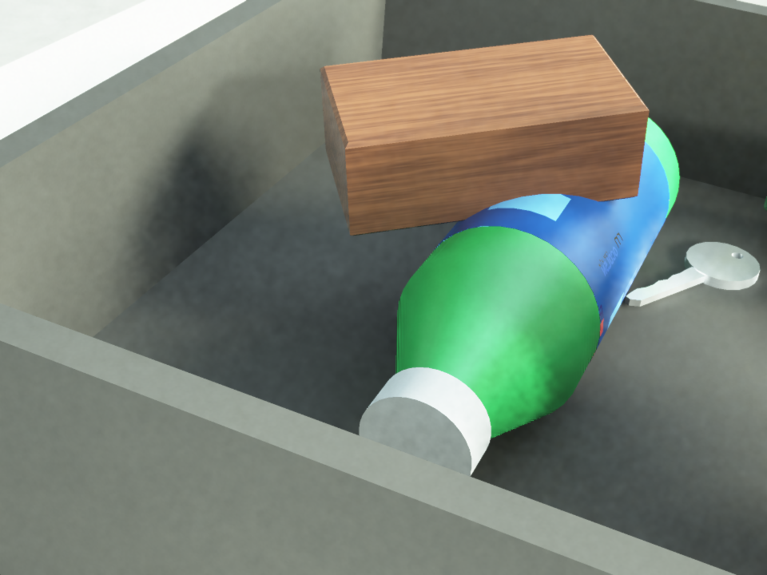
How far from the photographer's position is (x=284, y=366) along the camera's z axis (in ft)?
1.13

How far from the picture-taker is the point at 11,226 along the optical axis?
0.975 ft

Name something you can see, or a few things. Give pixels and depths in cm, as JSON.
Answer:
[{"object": "block", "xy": [479, 131], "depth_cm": 31.2}]

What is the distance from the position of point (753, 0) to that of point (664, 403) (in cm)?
315.8

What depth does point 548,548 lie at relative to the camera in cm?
19.2

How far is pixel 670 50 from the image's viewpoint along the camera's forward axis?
0.44 metres

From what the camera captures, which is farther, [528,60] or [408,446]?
[528,60]

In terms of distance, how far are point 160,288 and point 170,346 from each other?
0.03 m

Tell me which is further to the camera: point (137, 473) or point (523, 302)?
point (523, 302)

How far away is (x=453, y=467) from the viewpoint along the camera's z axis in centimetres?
27.4

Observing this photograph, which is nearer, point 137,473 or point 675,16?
point 137,473

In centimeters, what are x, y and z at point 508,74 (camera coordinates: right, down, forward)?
(3.7, -6.3, 33.4)

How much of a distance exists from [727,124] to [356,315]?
0.18 metres

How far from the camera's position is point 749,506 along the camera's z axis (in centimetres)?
30.7

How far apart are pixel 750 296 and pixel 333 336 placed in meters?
0.15

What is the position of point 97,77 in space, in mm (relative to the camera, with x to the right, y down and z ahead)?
(-128, -94, 511)

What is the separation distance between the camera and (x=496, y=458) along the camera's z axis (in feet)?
1.04

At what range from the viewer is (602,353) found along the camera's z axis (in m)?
0.36
